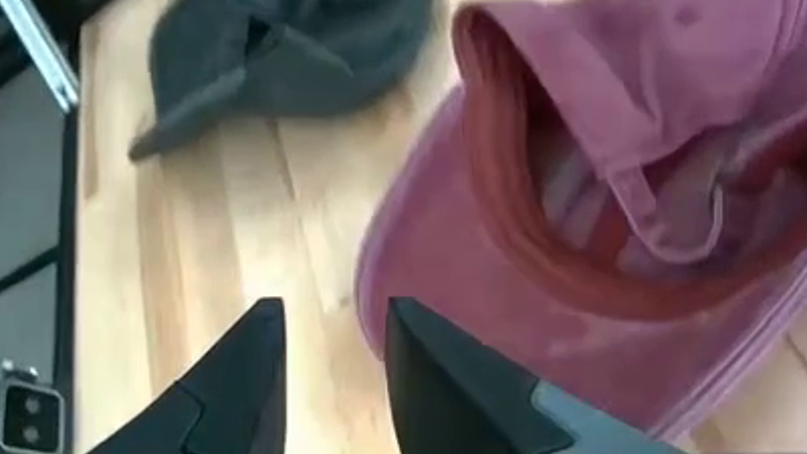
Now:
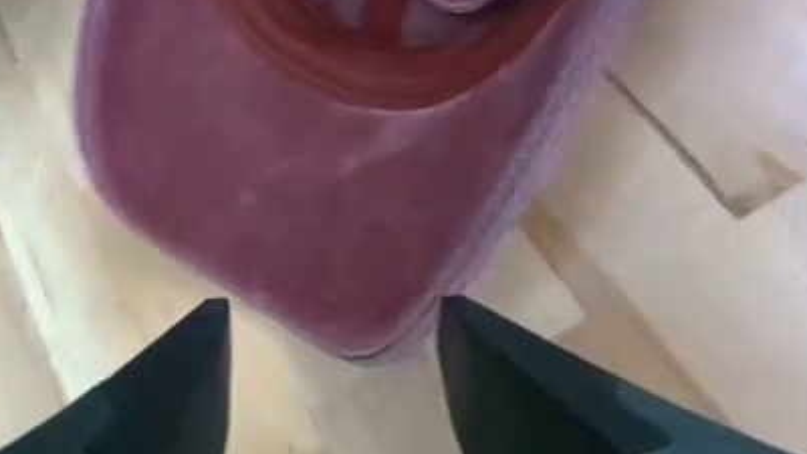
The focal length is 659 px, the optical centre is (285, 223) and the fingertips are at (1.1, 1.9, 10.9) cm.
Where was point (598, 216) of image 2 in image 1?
[757, 443]
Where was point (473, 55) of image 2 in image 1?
[675, 296]
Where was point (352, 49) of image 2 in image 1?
[580, 267]
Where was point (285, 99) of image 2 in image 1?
[515, 287]
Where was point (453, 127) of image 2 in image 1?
[651, 344]
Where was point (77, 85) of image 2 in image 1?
[366, 244]
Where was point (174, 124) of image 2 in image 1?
[425, 281]
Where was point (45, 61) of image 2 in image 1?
[317, 205]
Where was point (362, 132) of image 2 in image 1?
[574, 327]
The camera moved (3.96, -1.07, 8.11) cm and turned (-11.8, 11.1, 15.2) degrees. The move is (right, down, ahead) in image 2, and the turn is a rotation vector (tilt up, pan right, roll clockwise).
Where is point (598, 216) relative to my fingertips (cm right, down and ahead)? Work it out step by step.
In image 1: (757, 443)
Lens distortion: small, but there's too little parallax to triangulate reliably
Depth by eye: about 18.4 cm
Right of the camera = (x - centre x) * depth / focal length = (598 - 285) * 18.4 / 659 = 8.7 cm
Down from the camera = (y - centre y) * depth / focal length = (216 - 223) * 18.4 / 659 = -0.2 cm
From the fingertips = (right, down, depth) - fingertips = (8.7, -0.2, 18.4) - (1.1, 1.9, 10.9) = (7.6, -2.1, 7.5) cm
Would closing now pinch that exact spot? no
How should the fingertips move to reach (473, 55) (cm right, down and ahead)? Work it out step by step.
In image 1: (675, 296)
Lens distortion: small, but there's too little parallax to triangulate reliably
Depth by eye: about 18.9 cm
Right of the camera = (x - centre x) * depth / focal length = (473 - 285) * 18.9 / 659 = 5.4 cm
Down from the camera = (y - centre y) * depth / focal length = (55 - 223) * 18.9 / 659 = -4.8 cm
From the fingertips = (right, down, depth) - fingertips = (5.4, -4.8, 18.9) - (1.1, 1.9, 10.9) = (4.3, -6.7, 8.0) cm
Would closing now pinch that exact spot? no
